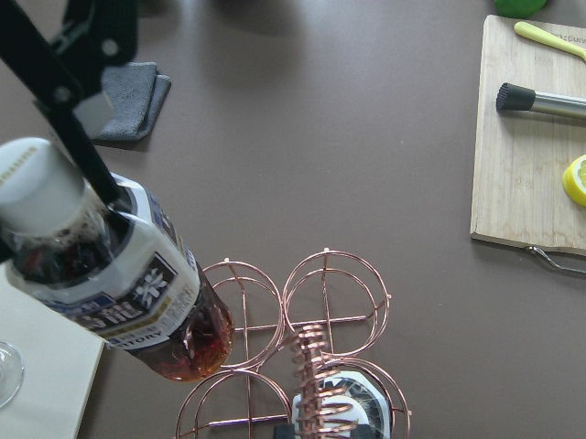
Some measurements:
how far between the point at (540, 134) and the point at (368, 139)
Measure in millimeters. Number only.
205

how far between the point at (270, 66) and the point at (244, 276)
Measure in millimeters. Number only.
293

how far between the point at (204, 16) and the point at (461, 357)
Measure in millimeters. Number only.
557

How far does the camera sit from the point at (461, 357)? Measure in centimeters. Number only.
43.4

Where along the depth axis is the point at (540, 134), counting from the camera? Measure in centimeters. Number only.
51.2

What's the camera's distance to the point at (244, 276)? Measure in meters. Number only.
0.470

